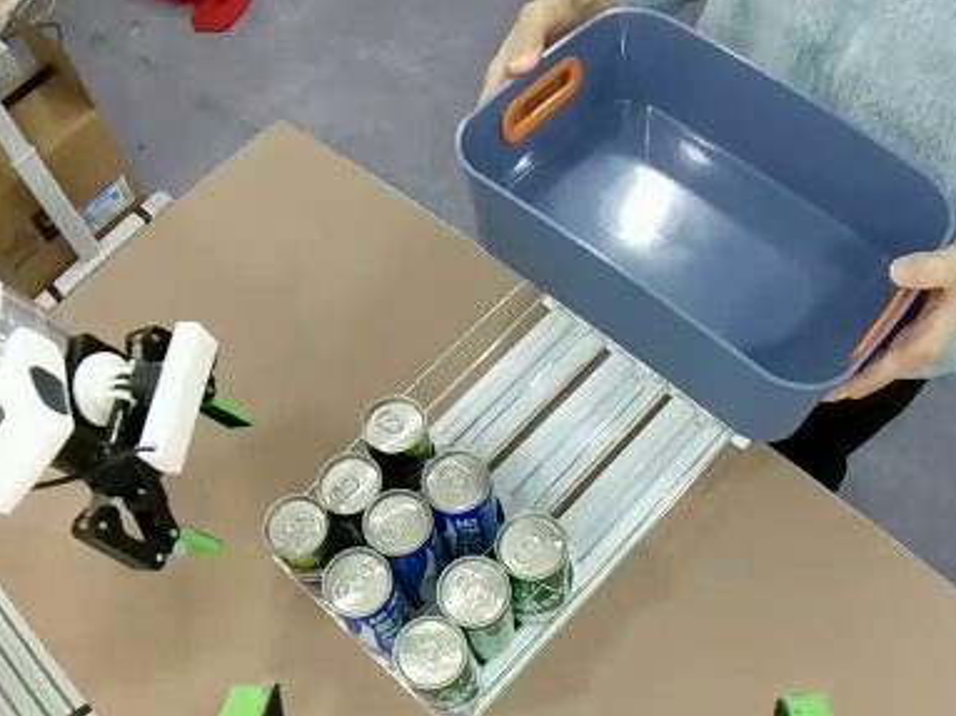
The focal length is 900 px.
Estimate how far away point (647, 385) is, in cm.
83.3
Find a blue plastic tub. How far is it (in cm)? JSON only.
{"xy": [717, 220], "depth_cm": 63.6}
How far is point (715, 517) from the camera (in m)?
0.781
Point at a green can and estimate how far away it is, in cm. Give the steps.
Position in the image: (532, 550)
Endpoints: (510, 574), (570, 557)
Span in pixels = sqrt((570 - 510)**2 + (574 - 557)**2) = 62 px
Physical span ~ 4.4 cm
Depth = focal length * physical span / span in pixels = 900 * 4.4 / 62 = 63.9 cm
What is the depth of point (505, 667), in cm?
73.2
